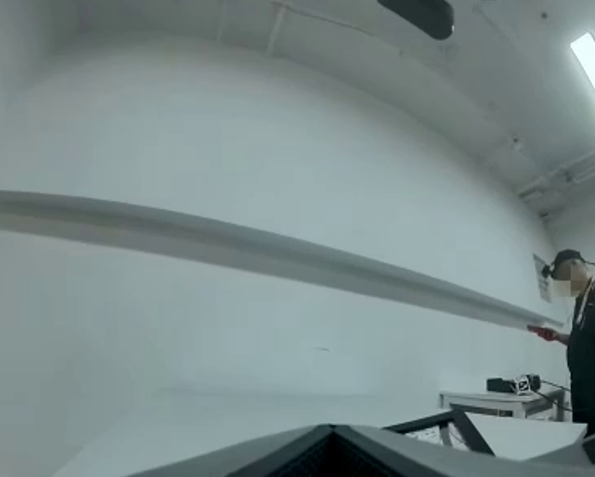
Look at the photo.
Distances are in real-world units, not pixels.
Q: Could you work out the distance between the point at (315, 278) and the point at (386, 307)? Round it. Tell me briefly.
A: Estimated: 45cm.
Q: Let me know the depth of the point at (282, 211). Round it. Tell me briefly.
A: 118cm or so.
Q: Ranking the point at (315, 278) and the point at (535, 369) by distance from the camera, which comes out farther? Answer in a sentence.
A: That's the point at (535, 369).
